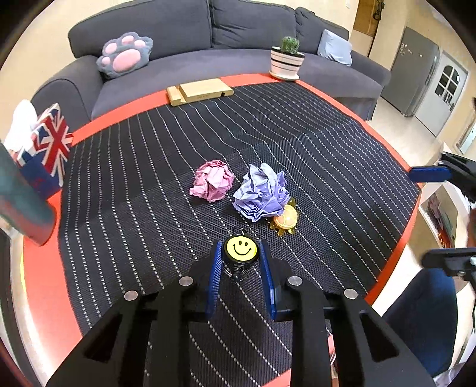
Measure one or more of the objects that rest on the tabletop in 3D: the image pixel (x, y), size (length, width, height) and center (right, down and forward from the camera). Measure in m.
1. purple crumpled paper: [262, 192], [0.049, 0.048, 0.038], [0.023, 0.002, 0.176] m
2. pink crumpled paper: [213, 179], [0.042, 0.031, 0.035], [-0.026, -0.006, 0.179] m

